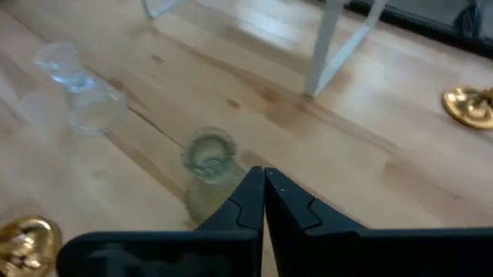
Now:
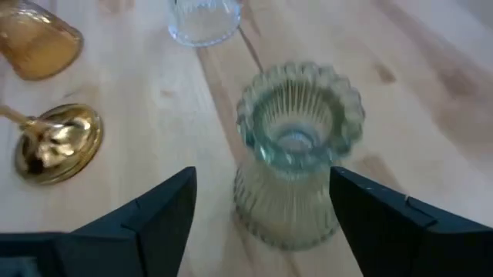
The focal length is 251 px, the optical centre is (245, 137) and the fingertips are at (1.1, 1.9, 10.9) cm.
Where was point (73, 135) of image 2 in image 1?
[39, 242]
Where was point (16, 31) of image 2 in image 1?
out of view
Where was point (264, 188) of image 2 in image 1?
[200, 194]
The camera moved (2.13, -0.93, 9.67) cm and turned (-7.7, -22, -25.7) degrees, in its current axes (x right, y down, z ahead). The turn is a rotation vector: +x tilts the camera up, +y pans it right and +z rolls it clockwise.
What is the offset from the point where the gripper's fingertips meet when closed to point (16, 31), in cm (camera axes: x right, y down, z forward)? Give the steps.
In image 1: out of view, so can't triangulate
Depth by eye: about 20.6 cm
Right of the camera: about -19.0 cm
Down from the camera: about -8.8 cm
From the fingertips = (right, down, depth) - fingertips = (-19.0, -8.8, 20.6) - (1.1, 1.9, 10.9) = (-20.1, -10.7, 9.7) cm
Between the fingers? no
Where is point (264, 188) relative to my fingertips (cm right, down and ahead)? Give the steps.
In image 1: (200, 194)
Lens distortion: small
With the camera's turn undone = (200, 194) rotated by (7.7, 22, 25.7) degrees = (282, 157)
Disparity in y = 157 - 188 = -31 px
Pixels from centre = 157 - 137 = 20 px
Depth = (focal length * move down - pixels from centre * move ahead) / disparity = (251 * (-0.93) - 20 * 9.67) / (-31) = (-233.43 - 193.4) / (-31) = -426.83 / (-31) = 13.8 cm
Right of the camera = (x - centre x) * depth / focal length = (264 - 245) * 13.8 / 251 = 1.0 cm
Down from the camera = (y - centre y) * depth / focal length = (188 - 137) * 13.8 / 251 = 2.8 cm
From the fingertips = (right, down, depth) - fingertips = (1.0, 2.8, 13.8) - (1.1, 1.9, 10.9) = (-0.1, 0.9, 2.9) cm
Between the fingers? no
